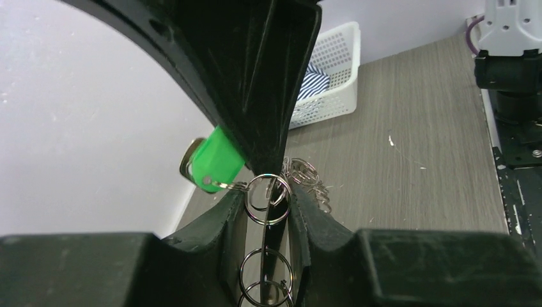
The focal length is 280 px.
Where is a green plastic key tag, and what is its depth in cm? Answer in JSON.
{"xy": [213, 162], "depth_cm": 12.3}
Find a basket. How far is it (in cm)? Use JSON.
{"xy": [335, 52], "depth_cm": 74.4}
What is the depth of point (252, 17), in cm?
11.2
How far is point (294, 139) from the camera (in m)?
0.70
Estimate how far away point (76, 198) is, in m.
0.61
